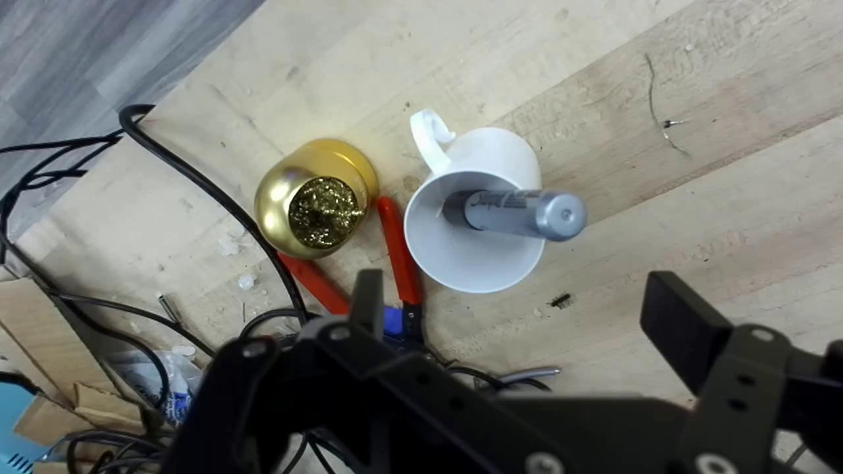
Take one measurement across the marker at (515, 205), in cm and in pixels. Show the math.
Physical size: about 2.0 cm
Endpoints: (511, 234), (518, 189)
Apparent size = sqrt((518 - 511)^2 + (234 - 189)^2) = 46 px
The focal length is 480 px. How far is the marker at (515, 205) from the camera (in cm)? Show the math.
Depth = focal length * physical size / apparent size = 480 * 2.0 / 46 = 20.9 cm
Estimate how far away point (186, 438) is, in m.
0.083
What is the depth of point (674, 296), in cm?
14.0
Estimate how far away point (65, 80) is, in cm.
132.5
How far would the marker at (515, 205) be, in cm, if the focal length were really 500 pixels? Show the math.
Depth = focal length * physical size / apparent size = 500 * 2.0 / 46 = 21.7 cm
